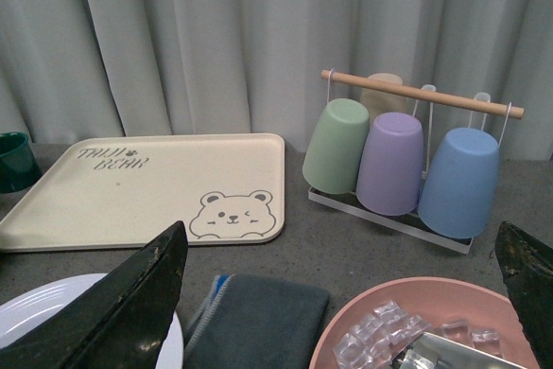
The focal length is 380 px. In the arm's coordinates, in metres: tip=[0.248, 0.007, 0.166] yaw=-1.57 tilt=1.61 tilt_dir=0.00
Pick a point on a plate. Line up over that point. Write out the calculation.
Plate: at (38, 303)
Going straight down, the gripper lands: below the image
Gap right in the image ≈ -0.284 m
Gap up in the image ≈ 0.181 m
Image right, in the arm's axes = (cos(yaw), sin(yaw)) = (cos(-1.57), sin(-1.57)) = (0.001, -1.000)
Image up, in the arm's axes = (-sin(yaw), cos(yaw)) = (1.000, 0.001)
Move = gap right × image right + gap up × image up = -0.284 × (0.001, -1.000) + 0.181 × (1.000, 0.001) = (0.181, 0.284) m
Goal = tip + move = (0.248, 0.007) + (0.181, 0.284) = (0.429, 0.291) m
Distance to move = √(0.181² + 0.284²) = 0.337 m
Lined up before the move (within 0.02 m)? 0.337 ≥ 0.02, so no
